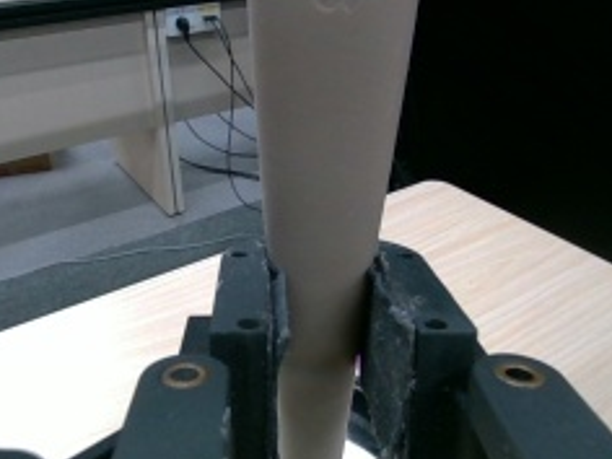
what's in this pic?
Two dark gripper jaws are clamped on a pale, tapered upright object, with a light wood table below and a desk, an outlet and loose cables in the background.
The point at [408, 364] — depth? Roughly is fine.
78 mm
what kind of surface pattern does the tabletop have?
It has a light wood grain pattern.
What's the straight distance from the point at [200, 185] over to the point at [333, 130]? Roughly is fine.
2082 mm
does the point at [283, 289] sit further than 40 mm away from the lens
yes
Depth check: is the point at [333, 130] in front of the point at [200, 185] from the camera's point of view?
yes
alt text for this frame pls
A dark gripper holds a smooth beige upright object over a wooden table in an office-like room.
